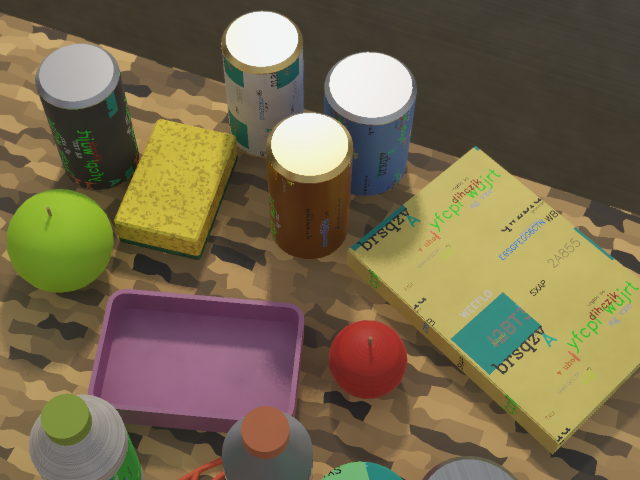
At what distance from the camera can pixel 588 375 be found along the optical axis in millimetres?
801

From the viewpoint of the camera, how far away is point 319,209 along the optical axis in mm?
809

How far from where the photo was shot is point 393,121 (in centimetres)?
82.2

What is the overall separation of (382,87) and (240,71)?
0.373 feet

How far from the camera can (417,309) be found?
2.719 feet

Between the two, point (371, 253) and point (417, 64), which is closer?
point (371, 253)

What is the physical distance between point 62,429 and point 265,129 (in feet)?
1.107

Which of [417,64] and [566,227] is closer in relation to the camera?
[566,227]

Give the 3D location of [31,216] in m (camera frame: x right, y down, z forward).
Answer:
(-0.223, -0.018, 0.809)

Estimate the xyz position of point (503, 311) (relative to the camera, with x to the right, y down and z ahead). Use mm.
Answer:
(145, 57, 829)

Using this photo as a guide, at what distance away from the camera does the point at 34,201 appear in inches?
32.25

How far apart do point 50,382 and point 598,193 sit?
2.978ft

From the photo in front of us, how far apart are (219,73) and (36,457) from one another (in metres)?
0.976

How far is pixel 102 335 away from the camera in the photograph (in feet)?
2.649

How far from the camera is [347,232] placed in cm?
89.2

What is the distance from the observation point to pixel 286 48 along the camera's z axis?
83.7cm
